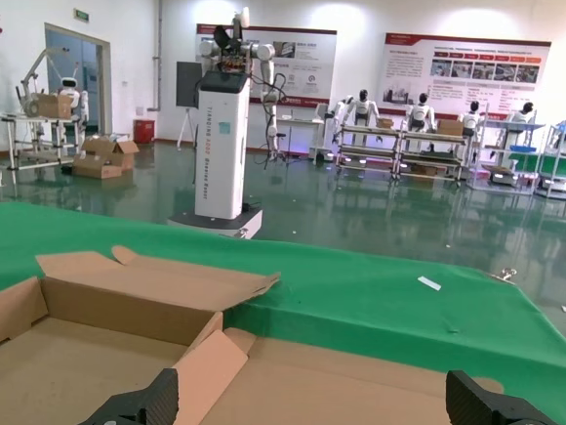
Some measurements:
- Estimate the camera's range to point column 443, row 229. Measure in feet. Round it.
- Roughly 12ft.
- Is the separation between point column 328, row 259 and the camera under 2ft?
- No.
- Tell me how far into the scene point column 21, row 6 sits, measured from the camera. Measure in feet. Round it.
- Roughly 16ft.
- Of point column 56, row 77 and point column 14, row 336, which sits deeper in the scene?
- Point column 56, row 77.
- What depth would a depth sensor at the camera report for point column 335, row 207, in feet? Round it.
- Roughly 14ft.
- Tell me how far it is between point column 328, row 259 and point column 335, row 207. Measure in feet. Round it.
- Roughly 11ft.
